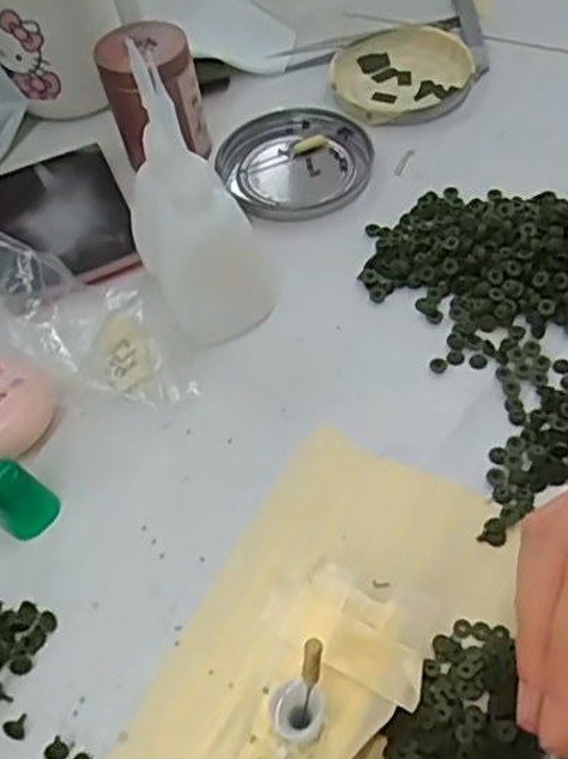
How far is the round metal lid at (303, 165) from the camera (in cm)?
41.2
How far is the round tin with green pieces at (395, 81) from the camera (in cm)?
45.2
